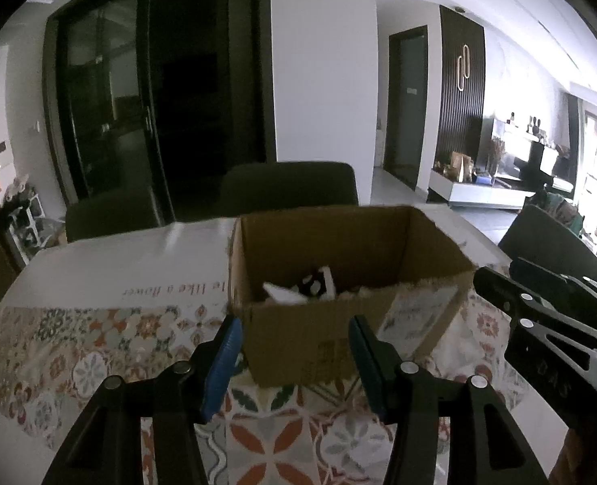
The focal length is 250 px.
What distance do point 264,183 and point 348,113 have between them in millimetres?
937

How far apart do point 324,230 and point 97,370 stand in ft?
1.306

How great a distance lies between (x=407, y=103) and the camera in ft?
8.682

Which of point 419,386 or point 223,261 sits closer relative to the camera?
point 419,386

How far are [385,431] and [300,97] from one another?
139.8 centimetres

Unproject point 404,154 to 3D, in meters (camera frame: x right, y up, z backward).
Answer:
(1.424, 1.207, -2.998)

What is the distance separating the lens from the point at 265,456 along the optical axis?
0.602ft

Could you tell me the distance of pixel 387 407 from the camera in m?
0.061

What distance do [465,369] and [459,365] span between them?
1.3cm

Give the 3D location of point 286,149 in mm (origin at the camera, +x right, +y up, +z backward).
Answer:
(-65, 527, -1336)

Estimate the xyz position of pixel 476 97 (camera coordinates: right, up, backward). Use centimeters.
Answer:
(196.7, 165.1, -185.8)

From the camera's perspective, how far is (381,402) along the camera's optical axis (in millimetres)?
65

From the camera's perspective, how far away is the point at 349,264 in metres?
0.348

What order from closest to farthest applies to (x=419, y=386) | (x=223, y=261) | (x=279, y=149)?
(x=419, y=386)
(x=223, y=261)
(x=279, y=149)

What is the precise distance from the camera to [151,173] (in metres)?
1.371

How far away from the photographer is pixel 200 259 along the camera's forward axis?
47.6cm

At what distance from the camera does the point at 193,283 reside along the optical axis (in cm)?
41.4

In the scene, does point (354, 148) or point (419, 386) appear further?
point (354, 148)

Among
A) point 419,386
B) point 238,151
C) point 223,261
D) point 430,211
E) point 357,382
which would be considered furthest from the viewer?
point 238,151

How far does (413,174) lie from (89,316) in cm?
326.9

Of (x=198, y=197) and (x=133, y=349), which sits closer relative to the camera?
(x=133, y=349)

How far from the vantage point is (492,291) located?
0.360 ft

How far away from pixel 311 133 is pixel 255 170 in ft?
2.667
